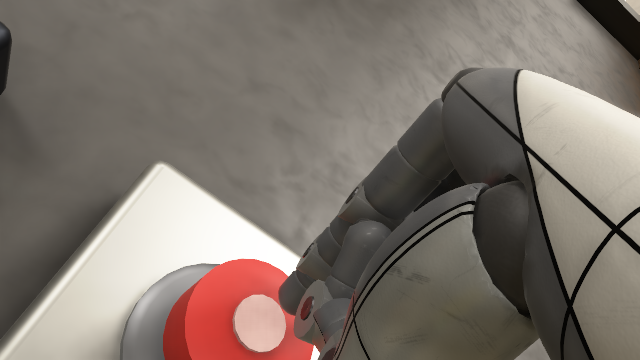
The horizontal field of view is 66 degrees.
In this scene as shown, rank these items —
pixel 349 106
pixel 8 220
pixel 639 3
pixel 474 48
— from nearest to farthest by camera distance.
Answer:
pixel 8 220
pixel 349 106
pixel 474 48
pixel 639 3

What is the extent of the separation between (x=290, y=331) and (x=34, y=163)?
17.4 cm

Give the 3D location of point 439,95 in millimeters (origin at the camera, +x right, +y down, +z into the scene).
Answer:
(129, -91, 530)

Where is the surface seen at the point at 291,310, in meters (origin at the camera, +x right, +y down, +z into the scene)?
(-0.010, 0.047, 0.178)

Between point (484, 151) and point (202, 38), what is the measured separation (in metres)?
0.32

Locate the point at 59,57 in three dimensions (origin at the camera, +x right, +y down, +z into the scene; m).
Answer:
(-0.161, -0.076, 0.304)

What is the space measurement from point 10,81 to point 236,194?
0.478ft

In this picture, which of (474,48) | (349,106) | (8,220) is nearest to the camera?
(8,220)

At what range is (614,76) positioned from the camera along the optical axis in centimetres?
89.6

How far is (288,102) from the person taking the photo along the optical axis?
1.304ft

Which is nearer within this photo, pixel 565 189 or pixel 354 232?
pixel 565 189

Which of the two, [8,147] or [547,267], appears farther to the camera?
[8,147]

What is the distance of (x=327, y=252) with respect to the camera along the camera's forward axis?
0.544 ft

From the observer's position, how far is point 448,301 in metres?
0.08

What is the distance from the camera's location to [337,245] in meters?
0.16

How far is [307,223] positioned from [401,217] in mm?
198

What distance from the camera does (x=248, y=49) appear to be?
400mm

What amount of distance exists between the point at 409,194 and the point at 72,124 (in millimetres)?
225

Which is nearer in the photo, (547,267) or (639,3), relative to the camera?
(547,267)

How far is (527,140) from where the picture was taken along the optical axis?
0.09 metres

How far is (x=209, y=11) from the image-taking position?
1.299ft

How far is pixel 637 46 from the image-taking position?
3.318 ft

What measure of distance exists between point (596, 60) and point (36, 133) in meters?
0.91
